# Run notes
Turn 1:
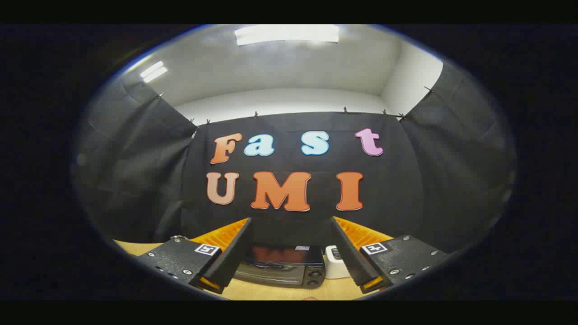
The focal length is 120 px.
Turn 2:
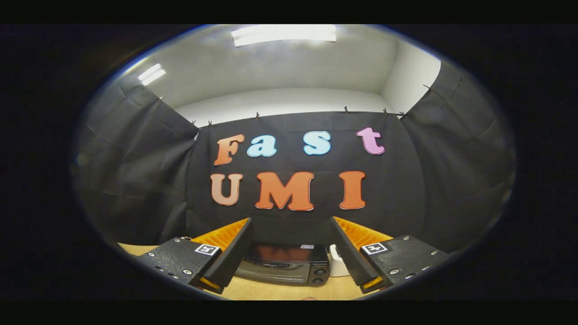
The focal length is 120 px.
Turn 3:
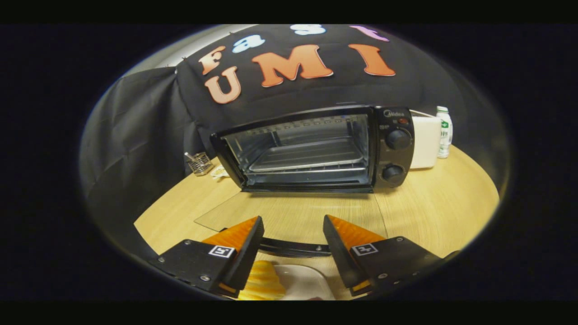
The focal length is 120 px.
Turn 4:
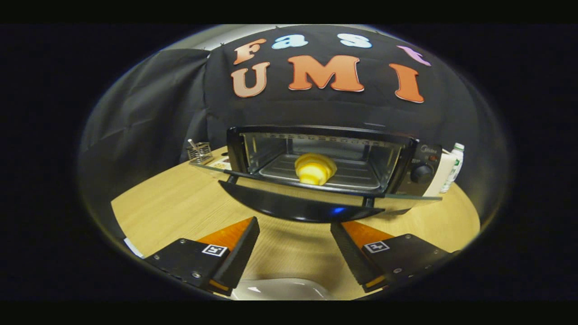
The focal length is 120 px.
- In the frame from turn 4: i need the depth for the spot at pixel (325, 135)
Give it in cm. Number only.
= 16.5
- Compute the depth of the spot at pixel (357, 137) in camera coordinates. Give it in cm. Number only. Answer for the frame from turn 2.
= 75.2
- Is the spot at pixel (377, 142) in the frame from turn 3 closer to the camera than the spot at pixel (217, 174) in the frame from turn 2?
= yes
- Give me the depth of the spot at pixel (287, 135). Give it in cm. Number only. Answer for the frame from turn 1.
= 81.3
